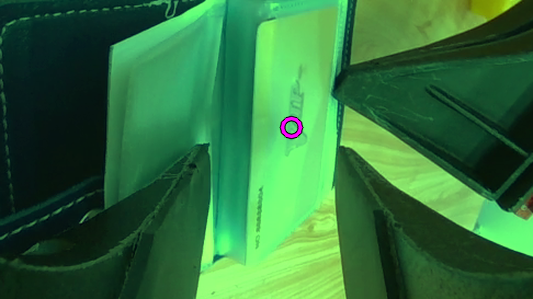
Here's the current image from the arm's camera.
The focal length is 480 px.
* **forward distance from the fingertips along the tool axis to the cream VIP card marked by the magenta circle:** 1.6 cm
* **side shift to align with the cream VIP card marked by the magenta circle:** Right: 0.7 cm
